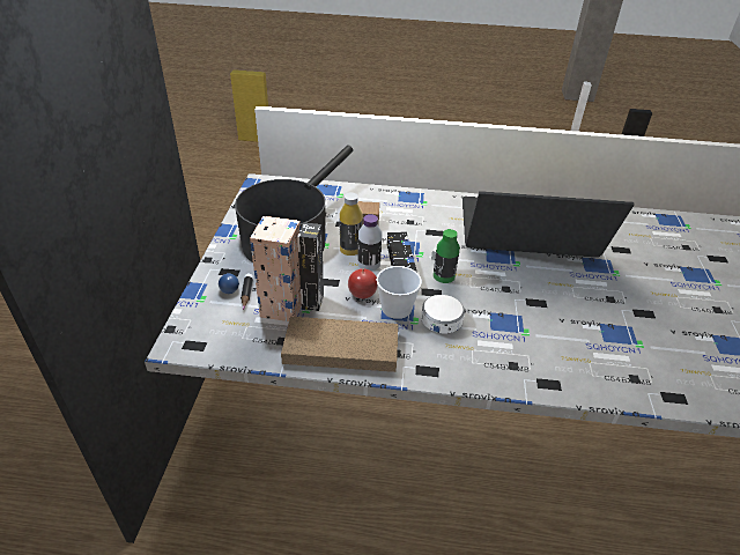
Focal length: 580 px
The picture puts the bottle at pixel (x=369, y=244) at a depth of 1.25 m.
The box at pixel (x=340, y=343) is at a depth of 1.08 m.
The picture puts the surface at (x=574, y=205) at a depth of 1.20 m.
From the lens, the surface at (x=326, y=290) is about 1.24 m away.
